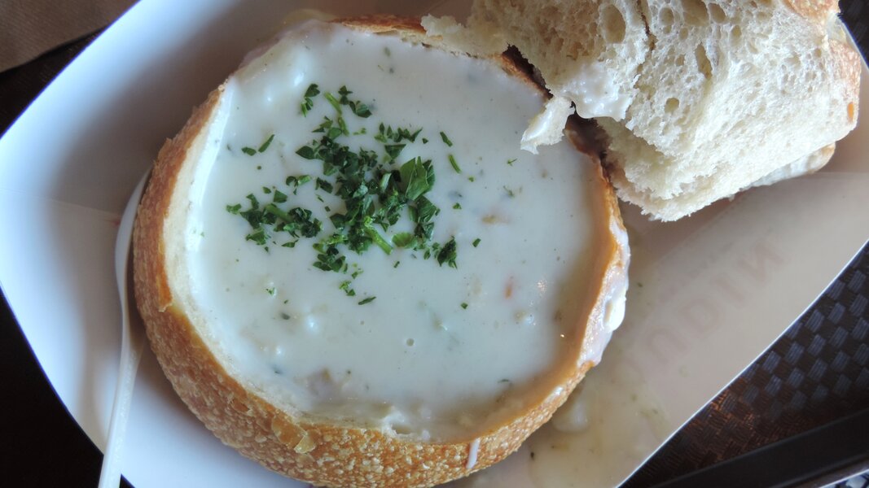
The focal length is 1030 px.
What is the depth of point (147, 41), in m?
0.274
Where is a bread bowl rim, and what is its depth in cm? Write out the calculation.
Position in the image: (279, 425)
Edge pixels: (137, 272), (536, 425)
Apparent span = sqrt((536 - 137)^2 + (425 - 272)^2) = 427 px
Actual span ≈ 11.1 cm
Distance = focal length * actual span / apparent span = 1030 * 11.1 / 427 = 26.8 cm
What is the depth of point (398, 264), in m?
0.274
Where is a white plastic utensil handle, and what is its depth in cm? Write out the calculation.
Position in the image: (125, 347)
Edge pixels: (115, 485), (146, 172)
Apparent span = sqrt((146 - 115)^2 + (485 - 172)^2) = 315 px
Actual span ≈ 8.4 cm
Distance = focal length * actual span / apparent span = 1030 * 8.4 / 315 = 27.5 cm
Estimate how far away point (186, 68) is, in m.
0.289
